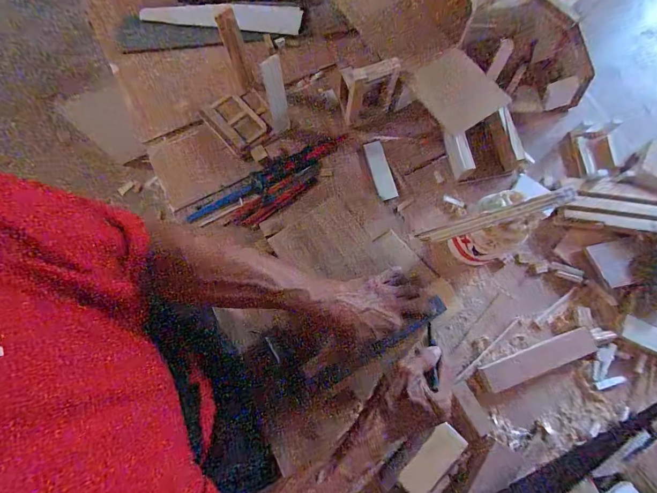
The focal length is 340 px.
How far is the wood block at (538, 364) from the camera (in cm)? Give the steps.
Edge pixels: (487, 381), (593, 336)
Actual size ~ 16.7 cm
Size in the image = sqrt((593 - 487)**2 + (381 - 336)**2) = 115 px
Depth = focal length * actual size / size in the image = 340 * 16.7 / 115 = 49.4 cm
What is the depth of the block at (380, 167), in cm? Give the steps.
Edge pixels: (370, 142), (390, 200)
Actual size ~ 10.6 cm
Size in the image = sqrt((390 - 370)**2 + (200 - 142)**2) = 61 px
Depth = focal length * actual size / size in the image = 340 * 10.6 / 61 = 59.1 cm
